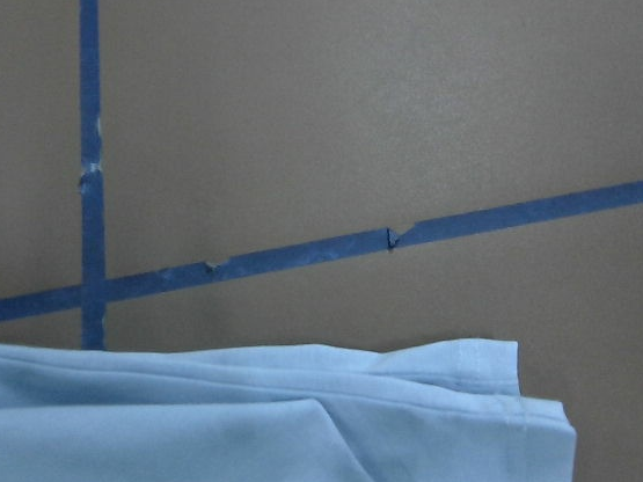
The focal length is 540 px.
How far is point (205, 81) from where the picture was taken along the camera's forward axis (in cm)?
26.2

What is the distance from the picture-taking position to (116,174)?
0.244m

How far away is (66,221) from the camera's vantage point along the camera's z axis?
23.5 cm

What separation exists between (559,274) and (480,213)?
1.54 inches

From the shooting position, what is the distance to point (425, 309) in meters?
0.211

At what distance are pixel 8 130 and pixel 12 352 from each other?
0.112m

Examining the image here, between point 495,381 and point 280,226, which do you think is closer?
point 495,381

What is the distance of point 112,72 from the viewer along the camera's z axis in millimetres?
267

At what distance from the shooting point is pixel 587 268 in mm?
215

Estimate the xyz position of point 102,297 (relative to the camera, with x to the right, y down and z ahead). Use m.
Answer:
(-0.090, 0.023, 0.221)

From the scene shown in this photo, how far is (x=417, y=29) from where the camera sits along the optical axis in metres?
0.268

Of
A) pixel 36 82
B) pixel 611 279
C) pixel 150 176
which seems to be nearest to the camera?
pixel 611 279

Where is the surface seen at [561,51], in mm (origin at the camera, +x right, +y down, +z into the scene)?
(116, -92, 257)

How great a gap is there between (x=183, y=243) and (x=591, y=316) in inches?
6.57

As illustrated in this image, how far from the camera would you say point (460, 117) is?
0.246 metres

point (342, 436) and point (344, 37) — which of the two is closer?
point (342, 436)

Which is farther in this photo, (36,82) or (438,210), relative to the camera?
(36,82)

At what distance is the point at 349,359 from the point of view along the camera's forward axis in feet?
0.672

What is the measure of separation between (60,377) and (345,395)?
0.353 feet

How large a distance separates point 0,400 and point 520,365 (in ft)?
0.643

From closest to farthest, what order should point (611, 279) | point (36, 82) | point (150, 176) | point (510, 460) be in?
point (510, 460), point (611, 279), point (150, 176), point (36, 82)

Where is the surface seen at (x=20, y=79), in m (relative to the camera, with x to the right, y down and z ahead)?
(-0.152, -0.081, 0.268)

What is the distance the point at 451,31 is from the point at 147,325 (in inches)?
7.84
